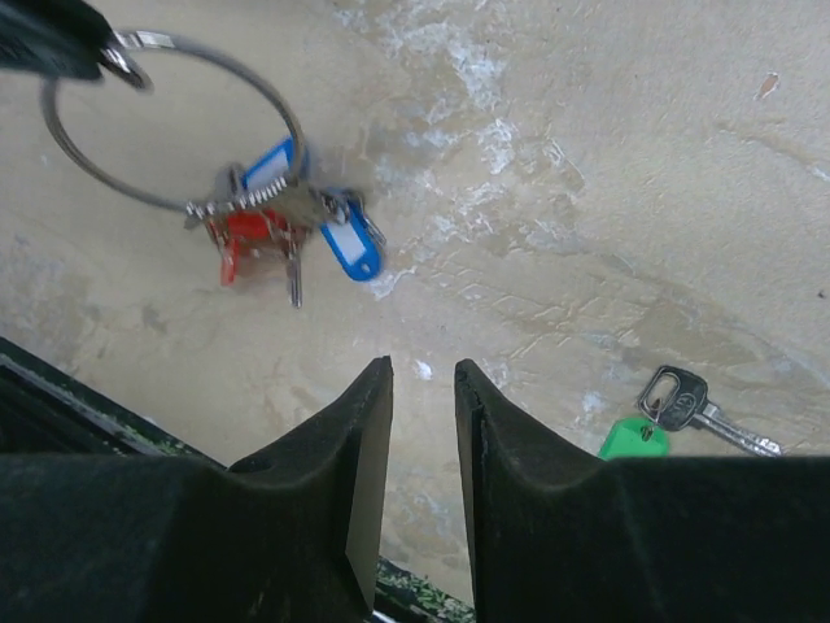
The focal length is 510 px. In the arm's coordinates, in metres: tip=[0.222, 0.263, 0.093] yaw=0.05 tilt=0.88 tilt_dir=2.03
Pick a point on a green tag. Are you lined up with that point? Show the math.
Green tag: pixel (636, 435)
Going straight down, the gripper lands at: (501, 335)
Offset right in the picture ≈ 0.056 m
Offset up in the picture ≈ -0.037 m
Picture right, in the arm's axes = (cos(yaw), sin(yaw)) = (cos(0.05), sin(0.05)) = (0.999, 0.050)
Picture up, in the arm's axes = (-sin(yaw), cos(yaw)) = (-0.050, 0.999)
Move = offset right × picture right + offset up × picture up = 0.056 × (0.999, 0.050) + (-0.037) × (-0.050, 0.999) = (0.058, -0.034) m
New position = tip + move = (0.222, 0.263) + (0.058, -0.034) = (0.280, 0.229) m
Length of the move = √(0.058² + (-0.034)²) = 0.067 m
Lined up (within 0.02 m)? 0.067 ≥ 0.02, so no
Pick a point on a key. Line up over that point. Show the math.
Key: pixel (672, 399)
Going straight down, the gripper lands at: (501, 335)
Offset right in the picture ≈ 0.069 m
Offset up in the picture ≈ -0.021 m
Picture right, in the arm's axes = (cos(yaw), sin(yaw)) = (cos(0.05), sin(0.05)) = (0.999, 0.050)
Picture up, in the arm's axes = (-sin(yaw), cos(yaw)) = (-0.050, 0.999)
Move = offset right × picture right + offset up × picture up = 0.069 × (0.999, 0.050) + (-0.021) × (-0.050, 0.999) = (0.070, -0.018) m
New position = tip + move = (0.222, 0.263) + (0.070, -0.018) = (0.292, 0.245) m
Length of the move = √(0.070² + (-0.018)²) = 0.072 m
Lined up before moving (within 0.02 m)? 0.072 ≥ 0.02, so no
